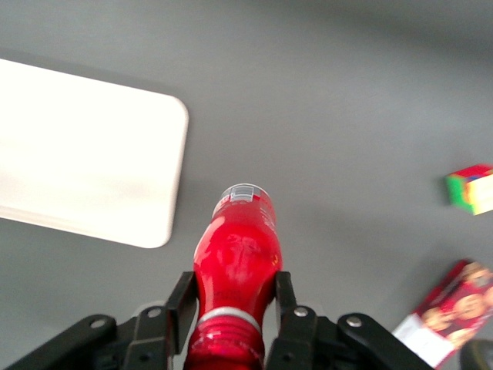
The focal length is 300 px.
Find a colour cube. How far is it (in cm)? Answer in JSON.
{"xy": [470, 185], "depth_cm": 45.5}
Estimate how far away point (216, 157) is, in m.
0.50
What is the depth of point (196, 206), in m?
0.52
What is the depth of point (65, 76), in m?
0.47
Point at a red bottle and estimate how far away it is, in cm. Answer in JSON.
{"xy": [236, 258], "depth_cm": 14.9}
